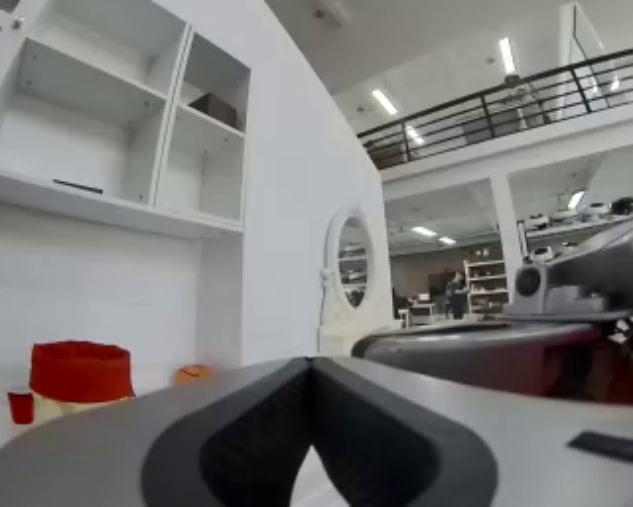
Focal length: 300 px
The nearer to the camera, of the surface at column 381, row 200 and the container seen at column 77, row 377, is the container seen at column 77, row 377.
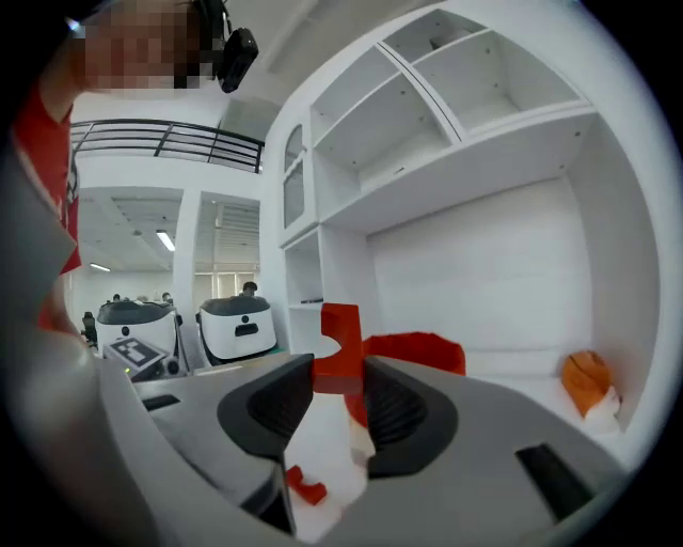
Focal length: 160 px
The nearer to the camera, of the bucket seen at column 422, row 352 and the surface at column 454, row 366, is the surface at column 454, row 366.
